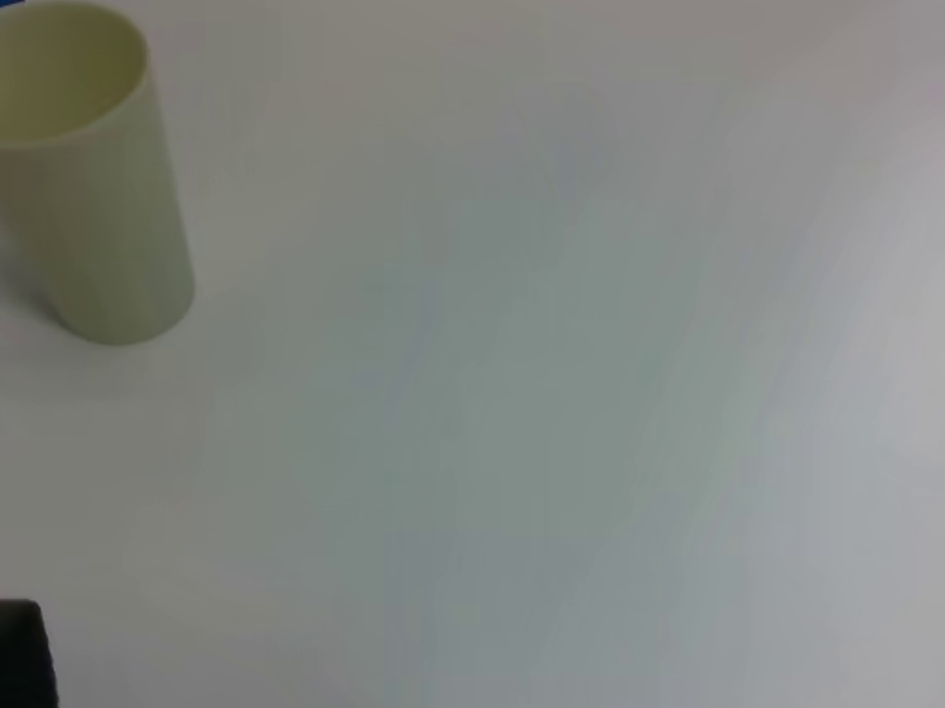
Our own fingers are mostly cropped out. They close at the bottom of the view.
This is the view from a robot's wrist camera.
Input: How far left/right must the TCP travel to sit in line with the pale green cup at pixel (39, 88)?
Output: Estimate: 0.157 meters left.
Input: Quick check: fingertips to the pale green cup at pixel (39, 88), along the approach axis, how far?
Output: Close to 0.319 meters.
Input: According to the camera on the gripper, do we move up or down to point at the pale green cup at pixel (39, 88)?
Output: It has to go up to point at the pale green cup at pixel (39, 88).
